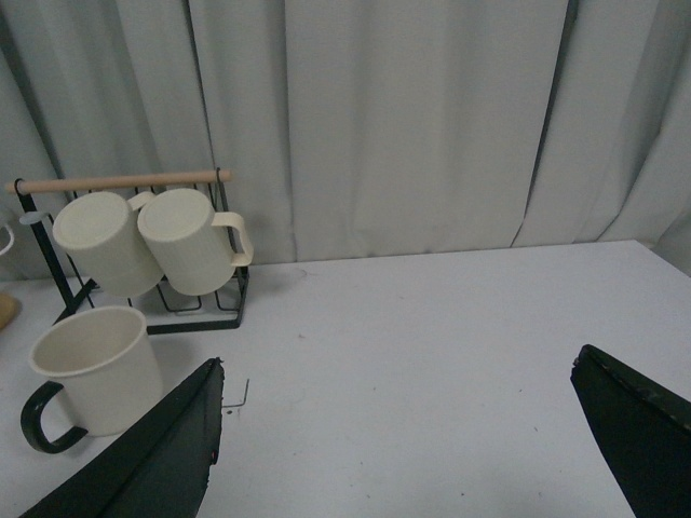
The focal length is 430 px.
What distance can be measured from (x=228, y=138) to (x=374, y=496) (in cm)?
42.1

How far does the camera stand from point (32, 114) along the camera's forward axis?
509 mm

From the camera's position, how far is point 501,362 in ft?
1.557

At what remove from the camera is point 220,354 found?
0.488 metres

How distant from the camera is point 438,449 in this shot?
0.379 m

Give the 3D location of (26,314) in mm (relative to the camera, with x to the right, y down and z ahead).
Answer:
(-420, 66, 559)

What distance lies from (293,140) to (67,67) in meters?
0.254

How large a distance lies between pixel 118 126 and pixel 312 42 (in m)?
0.252

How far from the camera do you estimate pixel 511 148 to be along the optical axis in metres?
0.569

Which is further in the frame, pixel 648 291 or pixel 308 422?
pixel 648 291

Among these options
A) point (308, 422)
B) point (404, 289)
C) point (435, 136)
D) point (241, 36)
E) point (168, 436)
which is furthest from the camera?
point (404, 289)

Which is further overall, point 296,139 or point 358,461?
point 296,139

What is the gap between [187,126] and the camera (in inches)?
20.15

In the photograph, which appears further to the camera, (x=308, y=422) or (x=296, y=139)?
(x=296, y=139)

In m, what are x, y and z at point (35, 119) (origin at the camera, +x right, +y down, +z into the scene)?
(-0.374, -0.175, 0.512)

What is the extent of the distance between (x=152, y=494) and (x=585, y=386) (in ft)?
0.291

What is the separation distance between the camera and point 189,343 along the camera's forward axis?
50.4 centimetres

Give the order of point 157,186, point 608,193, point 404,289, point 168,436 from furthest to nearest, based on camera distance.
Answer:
point 608,193
point 404,289
point 157,186
point 168,436

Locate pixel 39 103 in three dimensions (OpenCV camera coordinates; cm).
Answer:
(-36.0, -19.0, 50.0)

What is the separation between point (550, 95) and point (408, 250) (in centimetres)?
28.3

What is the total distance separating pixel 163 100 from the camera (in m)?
0.491

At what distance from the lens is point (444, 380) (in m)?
0.451

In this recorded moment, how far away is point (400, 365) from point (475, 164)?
294 millimetres
